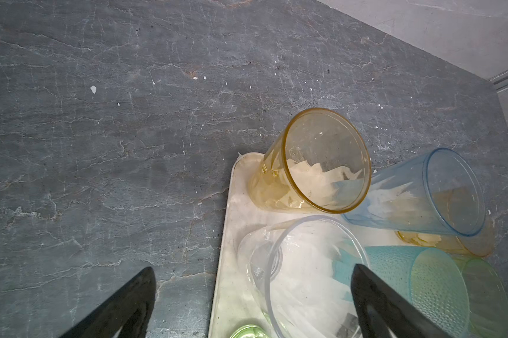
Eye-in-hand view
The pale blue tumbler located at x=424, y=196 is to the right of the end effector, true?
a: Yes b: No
a
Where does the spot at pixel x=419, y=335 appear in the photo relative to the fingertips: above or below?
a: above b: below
b
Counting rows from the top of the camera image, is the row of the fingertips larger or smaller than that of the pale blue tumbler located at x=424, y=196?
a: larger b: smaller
a
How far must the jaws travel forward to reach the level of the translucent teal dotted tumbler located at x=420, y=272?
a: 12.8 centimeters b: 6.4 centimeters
b
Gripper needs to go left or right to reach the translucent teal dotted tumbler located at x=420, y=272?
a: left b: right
b
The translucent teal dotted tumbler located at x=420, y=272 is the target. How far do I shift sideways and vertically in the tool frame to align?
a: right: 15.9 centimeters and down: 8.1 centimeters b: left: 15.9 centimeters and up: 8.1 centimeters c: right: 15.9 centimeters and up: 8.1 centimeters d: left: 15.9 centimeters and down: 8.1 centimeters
a
